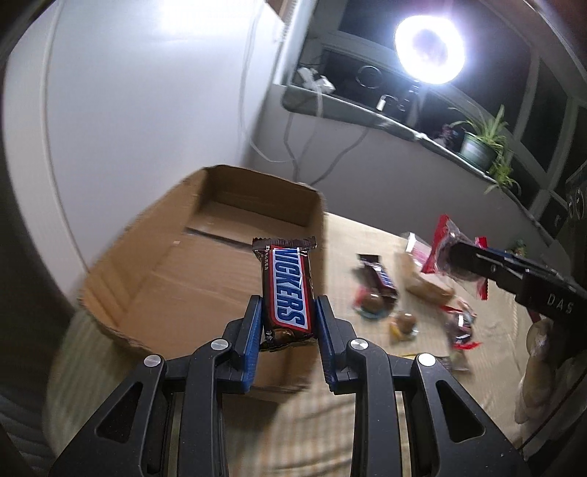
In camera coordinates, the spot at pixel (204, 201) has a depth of 30.2 cm.
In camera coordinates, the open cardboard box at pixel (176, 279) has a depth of 20.6 cm.
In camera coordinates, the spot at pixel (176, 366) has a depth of 6.8 cm.
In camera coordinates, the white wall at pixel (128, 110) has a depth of 15.1 cm.
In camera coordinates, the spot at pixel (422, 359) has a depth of 6.4 cm.
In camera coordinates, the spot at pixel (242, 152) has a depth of 56.2 cm.
